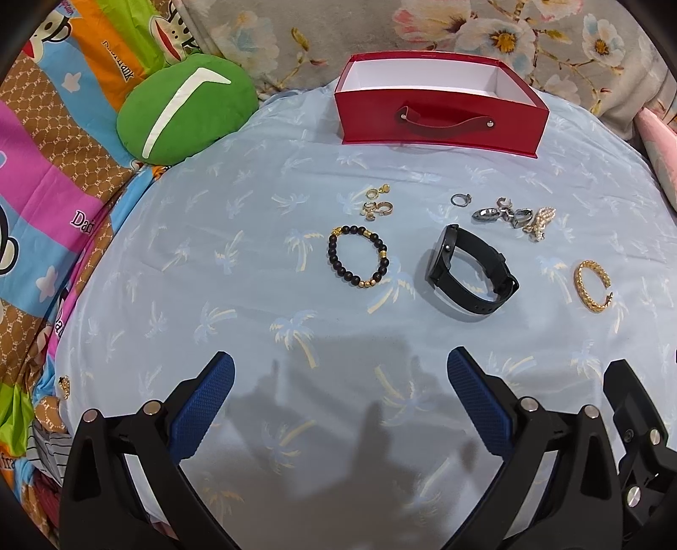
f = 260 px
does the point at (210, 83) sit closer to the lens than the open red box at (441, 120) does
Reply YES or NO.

NO.

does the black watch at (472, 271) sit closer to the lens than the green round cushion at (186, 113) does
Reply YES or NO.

YES.

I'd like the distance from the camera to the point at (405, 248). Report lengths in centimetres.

24.1

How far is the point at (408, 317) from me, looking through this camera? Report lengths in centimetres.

20.2

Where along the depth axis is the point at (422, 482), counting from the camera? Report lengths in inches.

5.1

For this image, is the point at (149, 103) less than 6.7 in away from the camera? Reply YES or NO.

NO.

